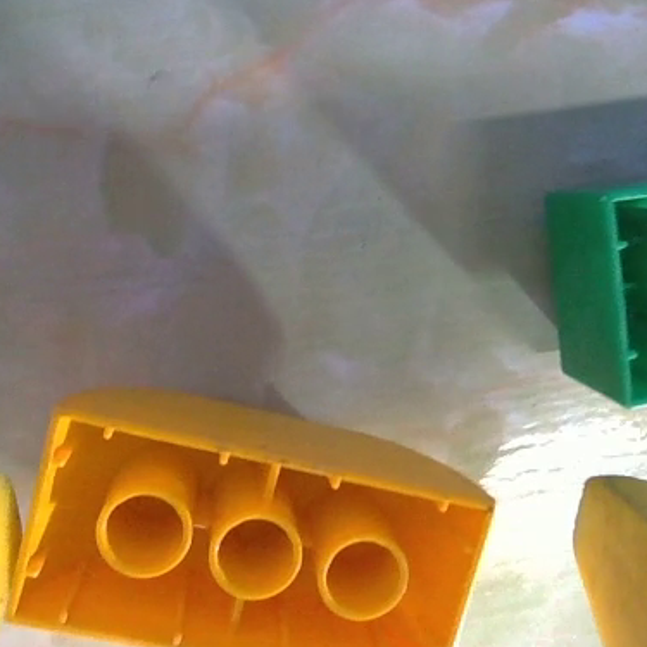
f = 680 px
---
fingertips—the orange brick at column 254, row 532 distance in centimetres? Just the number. 1.7
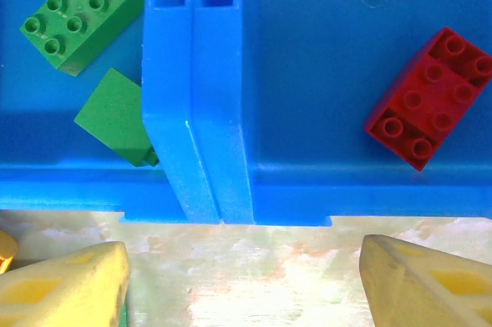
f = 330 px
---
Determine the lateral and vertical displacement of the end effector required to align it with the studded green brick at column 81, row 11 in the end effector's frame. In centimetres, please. left 8.4; up 5.6
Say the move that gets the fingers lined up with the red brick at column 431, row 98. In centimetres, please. right 9.0; up 2.0
